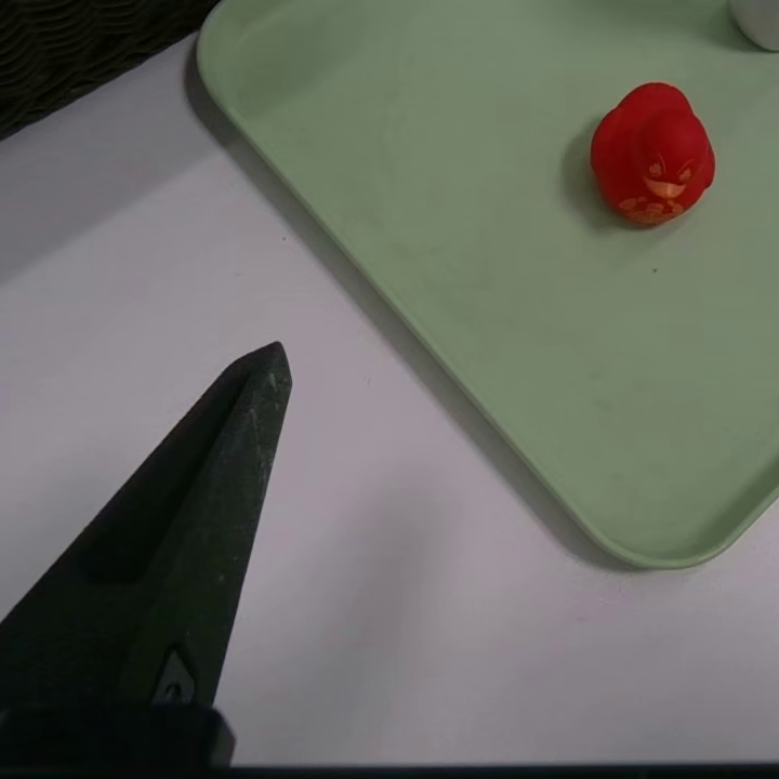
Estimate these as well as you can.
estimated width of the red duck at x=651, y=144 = 4.0 centimeters.
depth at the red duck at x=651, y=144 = 23.7 centimeters.
